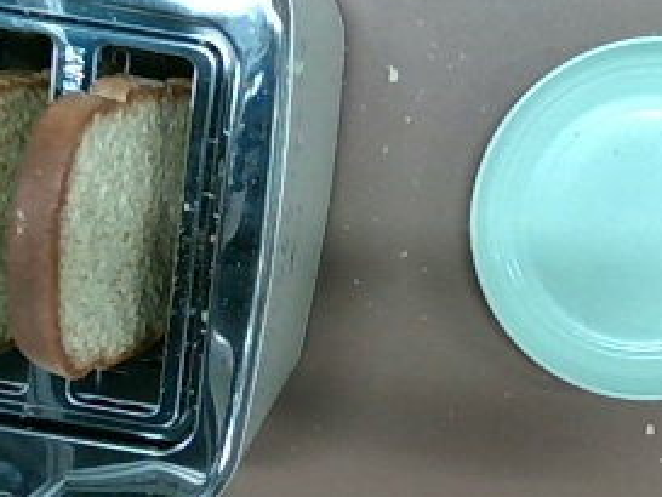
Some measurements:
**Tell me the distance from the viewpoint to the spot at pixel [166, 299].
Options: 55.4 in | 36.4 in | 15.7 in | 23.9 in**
15.7 in

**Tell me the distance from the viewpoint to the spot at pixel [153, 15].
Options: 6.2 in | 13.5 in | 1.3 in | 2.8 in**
13.5 in

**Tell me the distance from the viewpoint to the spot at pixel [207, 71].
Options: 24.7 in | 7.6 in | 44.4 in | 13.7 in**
13.7 in

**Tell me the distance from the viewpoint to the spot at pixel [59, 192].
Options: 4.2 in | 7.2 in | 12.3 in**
12.3 in

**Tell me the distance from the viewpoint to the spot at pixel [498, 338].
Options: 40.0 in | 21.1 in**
21.1 in

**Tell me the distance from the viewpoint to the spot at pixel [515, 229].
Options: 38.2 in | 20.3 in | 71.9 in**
20.3 in

